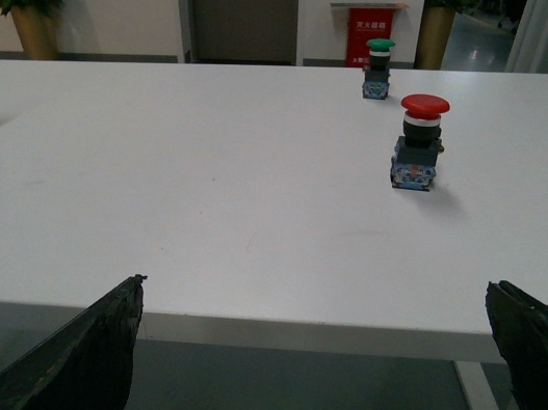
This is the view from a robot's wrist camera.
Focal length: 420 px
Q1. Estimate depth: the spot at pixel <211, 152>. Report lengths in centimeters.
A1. 43.4 cm.

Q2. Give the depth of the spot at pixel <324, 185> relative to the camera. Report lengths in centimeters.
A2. 37.4 cm.

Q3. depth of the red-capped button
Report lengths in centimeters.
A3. 33.9 cm.

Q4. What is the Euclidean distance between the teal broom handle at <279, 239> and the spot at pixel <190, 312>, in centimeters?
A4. I can't see the teal broom handle here.

